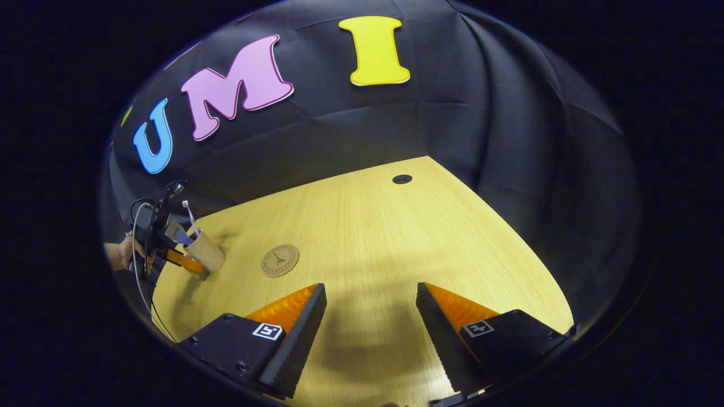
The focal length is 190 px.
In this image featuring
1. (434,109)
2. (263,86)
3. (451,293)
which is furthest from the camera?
(434,109)

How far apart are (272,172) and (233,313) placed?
1.604 ft

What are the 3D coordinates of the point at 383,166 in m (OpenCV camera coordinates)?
(0.063, -0.155, 0.572)

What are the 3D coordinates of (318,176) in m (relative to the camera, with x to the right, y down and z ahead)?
(-0.148, -0.121, 0.582)

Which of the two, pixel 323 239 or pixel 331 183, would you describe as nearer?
pixel 323 239

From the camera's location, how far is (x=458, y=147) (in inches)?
20.63

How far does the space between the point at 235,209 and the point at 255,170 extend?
19.2 centimetres

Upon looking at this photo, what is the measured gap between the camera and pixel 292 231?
374 millimetres

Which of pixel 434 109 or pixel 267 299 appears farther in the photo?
pixel 434 109

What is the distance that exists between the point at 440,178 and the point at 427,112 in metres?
0.24

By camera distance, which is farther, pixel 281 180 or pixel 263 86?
pixel 281 180

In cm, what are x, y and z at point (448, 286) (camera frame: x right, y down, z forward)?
(11.2, 11.6, 20.0)

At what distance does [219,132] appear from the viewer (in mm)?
378

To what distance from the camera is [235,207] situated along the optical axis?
1.901 ft

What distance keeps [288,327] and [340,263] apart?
20.0 cm

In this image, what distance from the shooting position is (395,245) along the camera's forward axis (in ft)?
0.94

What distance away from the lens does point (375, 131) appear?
49.5cm

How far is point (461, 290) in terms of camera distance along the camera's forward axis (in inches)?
7.44

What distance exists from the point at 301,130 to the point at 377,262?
0.44 m

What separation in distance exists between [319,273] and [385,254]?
110 mm

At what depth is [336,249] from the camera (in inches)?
12.06

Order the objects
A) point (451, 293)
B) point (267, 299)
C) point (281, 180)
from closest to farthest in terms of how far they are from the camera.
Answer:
point (451, 293), point (267, 299), point (281, 180)

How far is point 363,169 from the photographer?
23.06 inches
